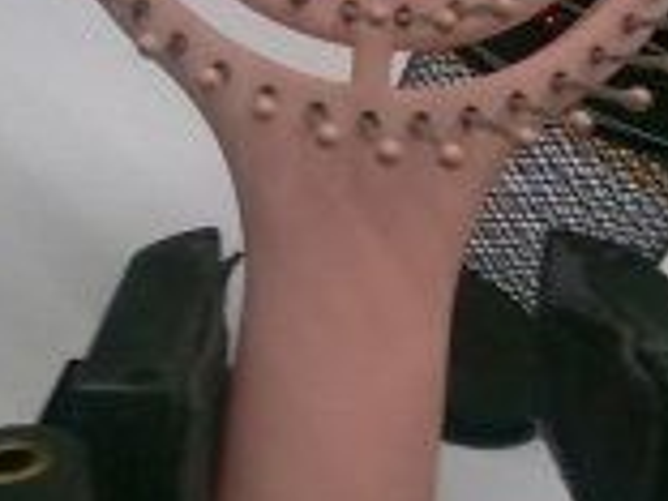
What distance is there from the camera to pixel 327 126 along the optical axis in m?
0.085

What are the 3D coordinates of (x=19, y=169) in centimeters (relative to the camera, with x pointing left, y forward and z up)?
(9.5, 27.7, 2.5)

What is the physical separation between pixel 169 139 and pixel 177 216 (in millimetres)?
46

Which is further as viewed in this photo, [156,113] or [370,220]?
[156,113]

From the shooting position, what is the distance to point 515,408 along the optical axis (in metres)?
0.250

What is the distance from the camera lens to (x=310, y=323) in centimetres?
8.4

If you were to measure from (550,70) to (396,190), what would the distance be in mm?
19

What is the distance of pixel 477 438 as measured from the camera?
251 mm

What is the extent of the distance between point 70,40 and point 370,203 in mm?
303

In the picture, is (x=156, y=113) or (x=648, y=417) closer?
(x=648, y=417)

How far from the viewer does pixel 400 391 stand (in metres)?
0.085

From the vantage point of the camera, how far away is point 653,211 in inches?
8.53

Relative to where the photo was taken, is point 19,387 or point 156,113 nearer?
point 19,387

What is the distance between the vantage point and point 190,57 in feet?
0.287

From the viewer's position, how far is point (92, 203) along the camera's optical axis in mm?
277

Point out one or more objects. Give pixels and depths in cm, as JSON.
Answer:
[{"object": "brush handle", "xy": [327, 438], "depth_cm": 8.3}]

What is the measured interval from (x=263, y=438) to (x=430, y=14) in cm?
4.3

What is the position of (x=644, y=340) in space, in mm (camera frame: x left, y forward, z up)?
(-27, 81, -8)
